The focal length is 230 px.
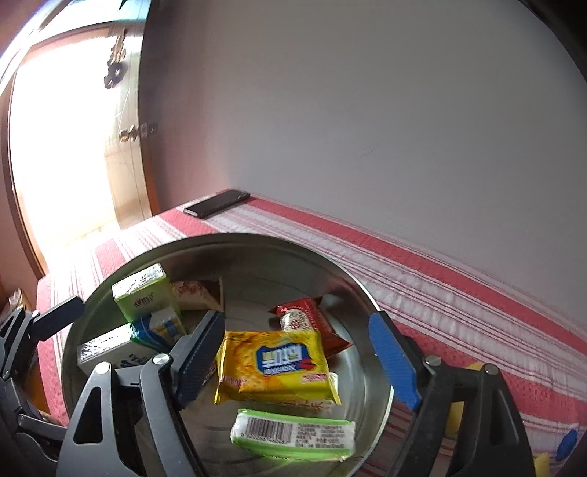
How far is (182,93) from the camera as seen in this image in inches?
21.25

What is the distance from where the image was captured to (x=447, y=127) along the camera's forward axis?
9.93 inches

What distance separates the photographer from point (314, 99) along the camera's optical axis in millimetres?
356

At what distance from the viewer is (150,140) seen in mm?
619

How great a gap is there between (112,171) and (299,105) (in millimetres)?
1134

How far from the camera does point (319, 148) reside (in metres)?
0.403

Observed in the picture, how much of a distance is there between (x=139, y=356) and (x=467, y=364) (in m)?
0.316

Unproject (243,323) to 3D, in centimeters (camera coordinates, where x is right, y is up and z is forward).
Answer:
(-5.2, -7.2, 21.5)

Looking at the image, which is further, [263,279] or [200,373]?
[263,279]

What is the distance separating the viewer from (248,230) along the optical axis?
0.390 meters

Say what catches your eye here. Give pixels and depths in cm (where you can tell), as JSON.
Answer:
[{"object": "barcode", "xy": [268, 427]}, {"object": "red snack sachet", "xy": [308, 319], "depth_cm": 18.6}]

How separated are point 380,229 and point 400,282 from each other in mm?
150

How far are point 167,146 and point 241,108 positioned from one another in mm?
435

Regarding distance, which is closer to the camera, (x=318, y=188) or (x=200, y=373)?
(x=200, y=373)

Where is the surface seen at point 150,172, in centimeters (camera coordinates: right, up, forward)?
(-53.3, 29.5, 66.9)

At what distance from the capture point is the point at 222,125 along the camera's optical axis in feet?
1.684

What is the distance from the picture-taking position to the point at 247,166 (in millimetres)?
527

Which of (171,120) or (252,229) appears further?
(171,120)
